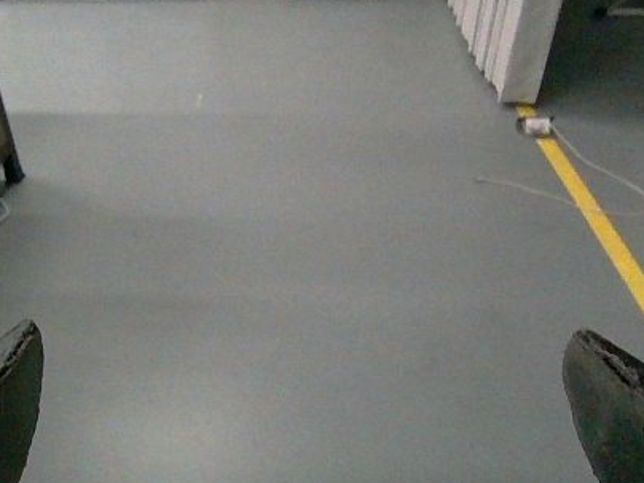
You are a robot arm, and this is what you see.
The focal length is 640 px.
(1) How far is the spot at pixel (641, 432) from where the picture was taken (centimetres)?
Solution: About 8.9 cm.
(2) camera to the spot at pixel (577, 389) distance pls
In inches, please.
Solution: I'd estimate 4.0 in.
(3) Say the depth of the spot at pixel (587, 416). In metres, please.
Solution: Roughly 0.100 m from the viewpoint.
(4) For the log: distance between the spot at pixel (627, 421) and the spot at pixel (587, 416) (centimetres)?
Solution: I get 0.9 cm.
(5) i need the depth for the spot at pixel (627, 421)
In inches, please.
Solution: Roughly 3.6 in from the viewpoint.
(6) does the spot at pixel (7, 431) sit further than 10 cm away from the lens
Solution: nope
